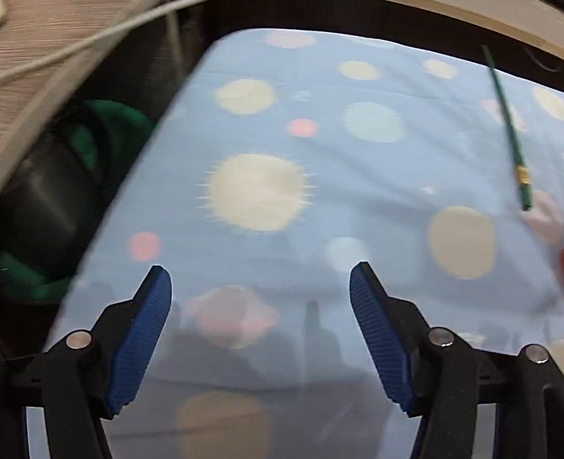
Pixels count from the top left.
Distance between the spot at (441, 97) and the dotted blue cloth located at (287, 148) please approximately 6.2 inches
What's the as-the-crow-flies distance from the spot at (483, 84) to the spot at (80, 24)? approximately 14.9 inches
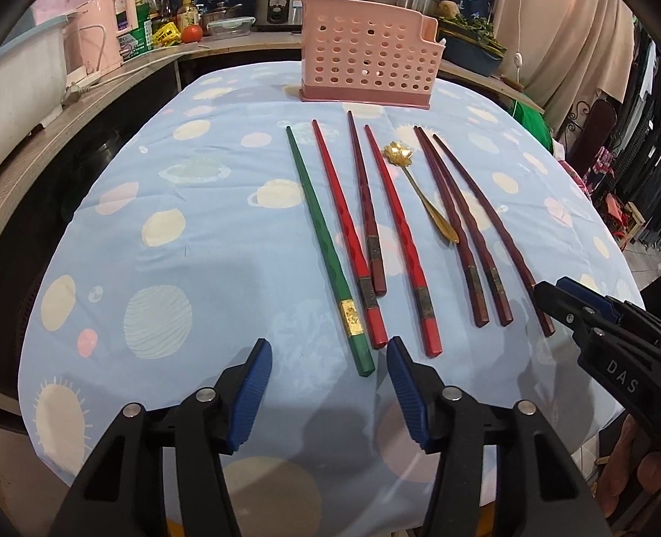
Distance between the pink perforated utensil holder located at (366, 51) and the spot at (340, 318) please approximately 12.2 inches
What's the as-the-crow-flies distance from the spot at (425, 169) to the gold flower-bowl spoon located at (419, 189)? approximately 1.5 inches
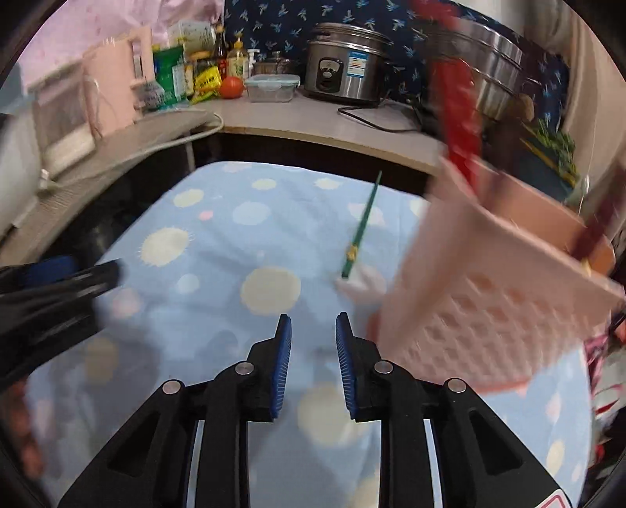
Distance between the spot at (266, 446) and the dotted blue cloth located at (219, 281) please approximately 5.8 inches
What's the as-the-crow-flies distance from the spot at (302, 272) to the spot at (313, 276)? approximately 0.5 inches
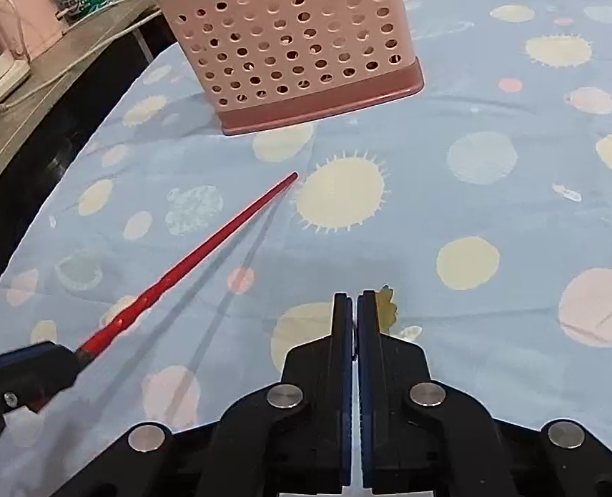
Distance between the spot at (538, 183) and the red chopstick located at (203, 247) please approximately 8.8 inches
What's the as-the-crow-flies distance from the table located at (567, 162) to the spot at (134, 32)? approximately 29.4 inches
